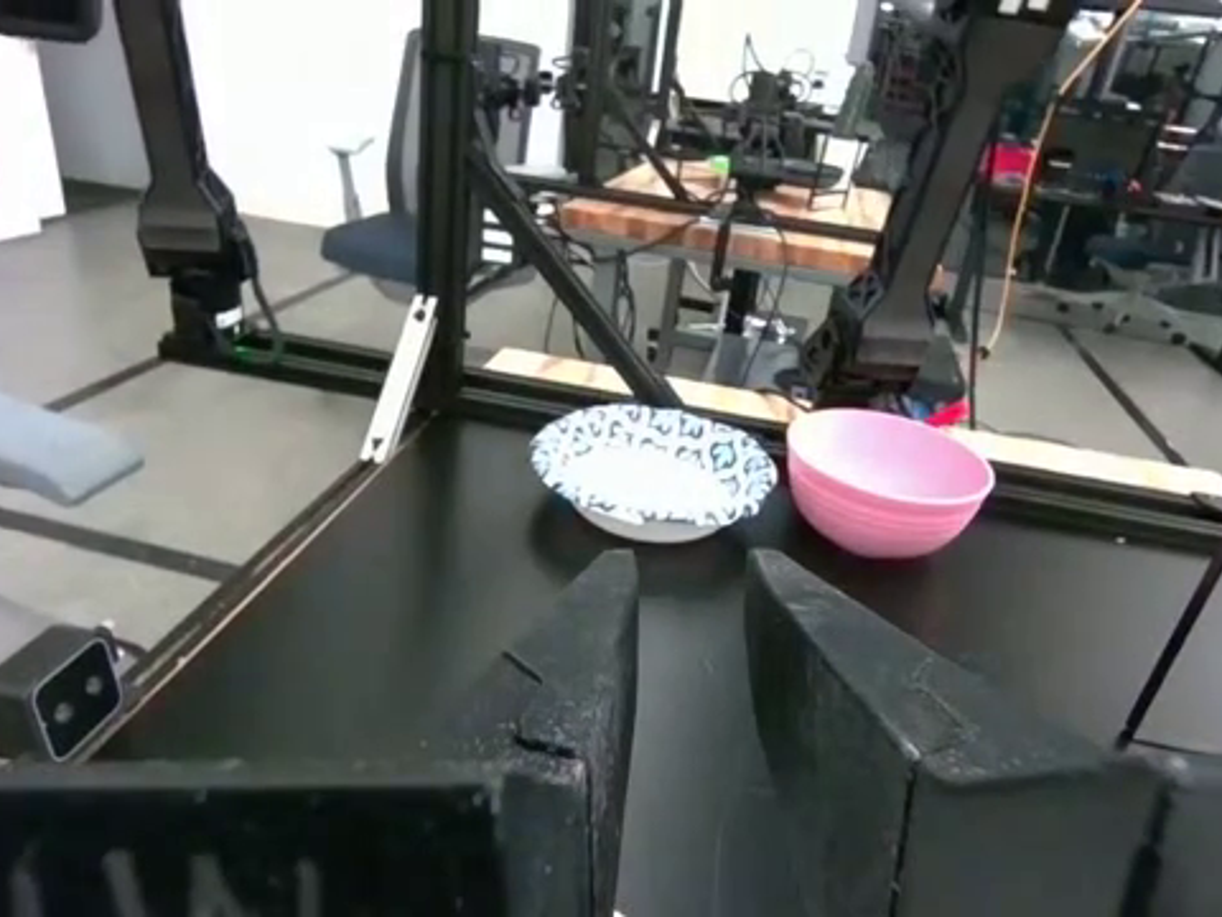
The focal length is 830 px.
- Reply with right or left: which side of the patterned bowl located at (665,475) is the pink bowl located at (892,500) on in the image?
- Right
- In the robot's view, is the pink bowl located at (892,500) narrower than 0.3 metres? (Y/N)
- Y
